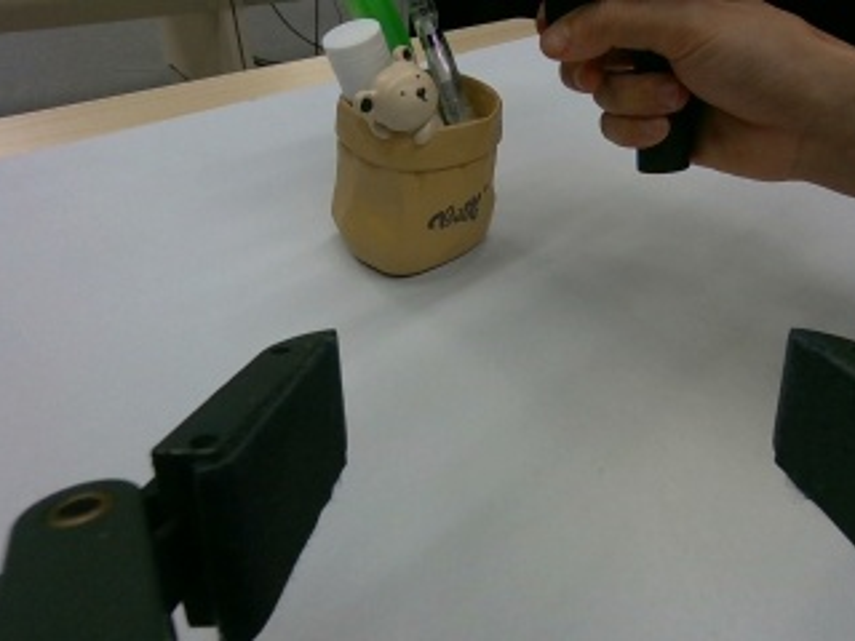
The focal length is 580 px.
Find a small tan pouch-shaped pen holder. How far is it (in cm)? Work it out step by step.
Position in the image: (415, 193)
Edge pixels: (337, 171), (491, 179)
Size in the image = sqrt((491 - 337)^2 + (179 - 171)^2) = 154 px
Real size ≈ 7.4 cm
Depth = focal length * real size / size in the image = 580 * 7.4 / 154 = 27.9 cm
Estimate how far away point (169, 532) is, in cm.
6.3
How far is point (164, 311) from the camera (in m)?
0.256
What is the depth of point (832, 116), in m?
0.231
